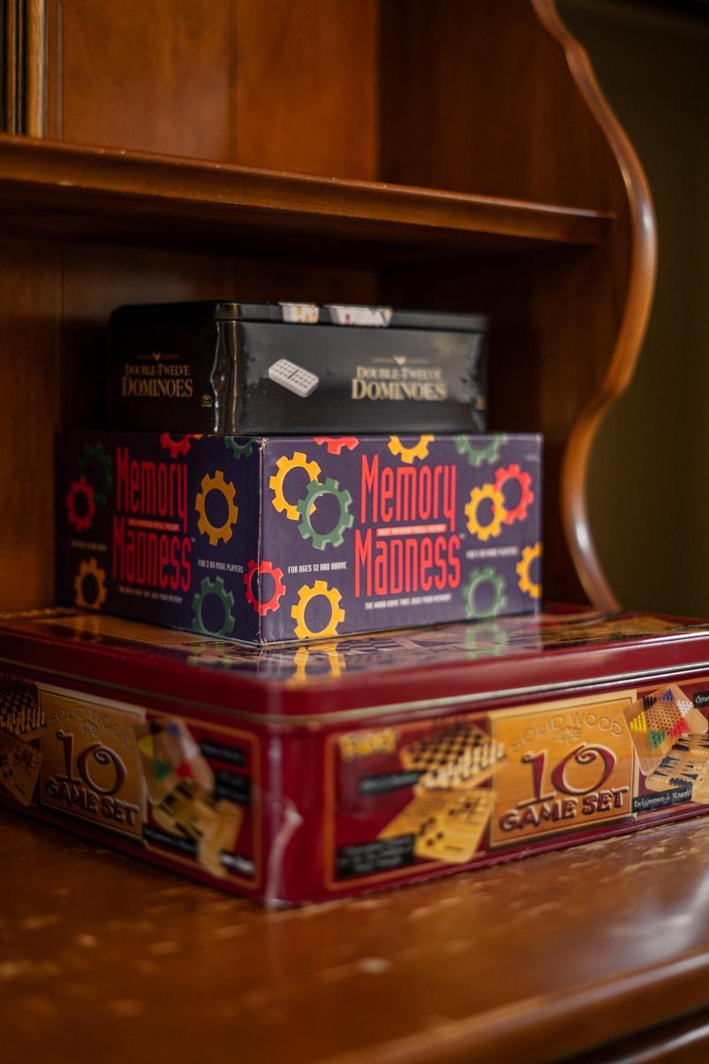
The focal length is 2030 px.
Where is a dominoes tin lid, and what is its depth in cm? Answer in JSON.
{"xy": [308, 313], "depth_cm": 112.8}
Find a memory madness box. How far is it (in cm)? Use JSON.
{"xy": [299, 530], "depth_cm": 108.0}
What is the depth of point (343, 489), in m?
1.103
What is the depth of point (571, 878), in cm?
101.5
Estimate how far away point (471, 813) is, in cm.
102.1
